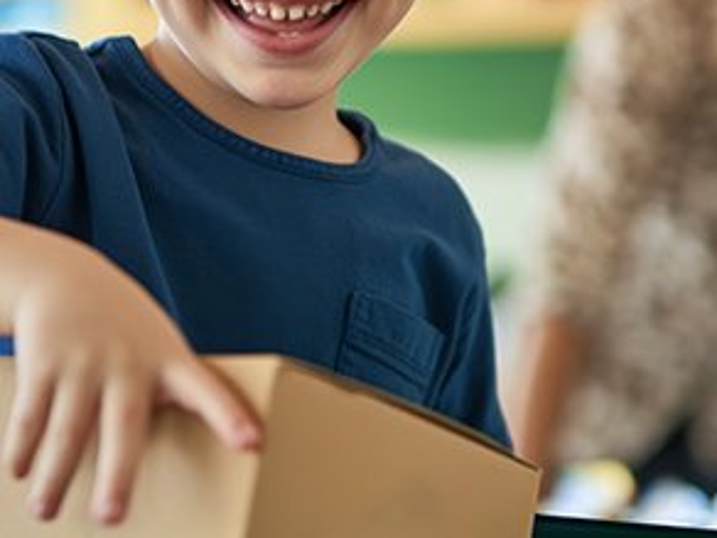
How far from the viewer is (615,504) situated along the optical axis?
2496 millimetres

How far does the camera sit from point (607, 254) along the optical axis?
2.86 meters

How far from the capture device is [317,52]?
1.19m

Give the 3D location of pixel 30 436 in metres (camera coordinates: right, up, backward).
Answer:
(-0.11, -0.06, -0.89)

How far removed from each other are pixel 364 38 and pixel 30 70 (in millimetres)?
160

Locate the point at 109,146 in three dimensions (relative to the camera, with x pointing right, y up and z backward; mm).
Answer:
(-112, 56, -1169)

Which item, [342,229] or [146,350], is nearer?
[146,350]

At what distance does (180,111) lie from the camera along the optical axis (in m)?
1.23

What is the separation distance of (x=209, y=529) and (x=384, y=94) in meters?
5.35

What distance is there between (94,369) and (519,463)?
22 centimetres

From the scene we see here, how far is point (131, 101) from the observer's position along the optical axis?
122cm

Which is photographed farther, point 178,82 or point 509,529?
point 178,82

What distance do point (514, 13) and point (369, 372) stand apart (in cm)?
445

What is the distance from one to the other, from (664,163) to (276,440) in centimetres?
198

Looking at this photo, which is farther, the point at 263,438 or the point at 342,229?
the point at 342,229

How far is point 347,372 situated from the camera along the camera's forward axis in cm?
125

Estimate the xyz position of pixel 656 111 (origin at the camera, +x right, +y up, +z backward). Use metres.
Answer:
(0.33, 0.17, -2.80)

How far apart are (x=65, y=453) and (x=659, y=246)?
208 centimetres

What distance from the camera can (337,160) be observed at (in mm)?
1299

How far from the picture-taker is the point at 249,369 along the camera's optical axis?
0.89 metres

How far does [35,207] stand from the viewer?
45.2 inches
